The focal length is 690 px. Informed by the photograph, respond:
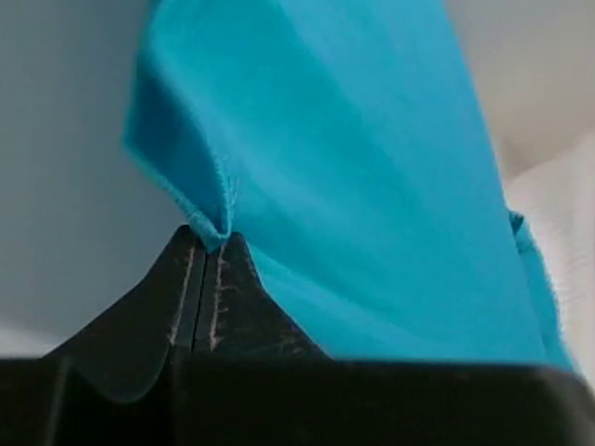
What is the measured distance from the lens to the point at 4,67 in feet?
1.10

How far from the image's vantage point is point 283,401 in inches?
1.32

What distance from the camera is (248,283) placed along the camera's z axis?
0.11 metres

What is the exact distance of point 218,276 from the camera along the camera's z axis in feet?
0.37

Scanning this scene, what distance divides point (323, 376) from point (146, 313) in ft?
0.22

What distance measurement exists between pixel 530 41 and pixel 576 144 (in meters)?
0.19

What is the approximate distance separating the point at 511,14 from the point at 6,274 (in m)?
0.53

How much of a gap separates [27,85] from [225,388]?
34.9 centimetres

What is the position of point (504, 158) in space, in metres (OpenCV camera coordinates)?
(0.242, -0.076, 0.829)

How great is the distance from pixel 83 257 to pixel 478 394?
1.153 ft

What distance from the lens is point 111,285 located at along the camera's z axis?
1.236 feet

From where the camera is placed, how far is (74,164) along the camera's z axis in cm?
36.4

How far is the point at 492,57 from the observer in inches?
28.37

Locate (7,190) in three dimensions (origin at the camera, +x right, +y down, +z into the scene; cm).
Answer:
(-14.4, -1.6, 33.2)

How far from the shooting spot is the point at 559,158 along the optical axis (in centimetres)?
82.4

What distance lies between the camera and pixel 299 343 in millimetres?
87

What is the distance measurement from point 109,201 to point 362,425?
36.4cm

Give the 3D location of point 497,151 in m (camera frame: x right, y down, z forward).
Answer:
(0.231, -0.084, 0.818)
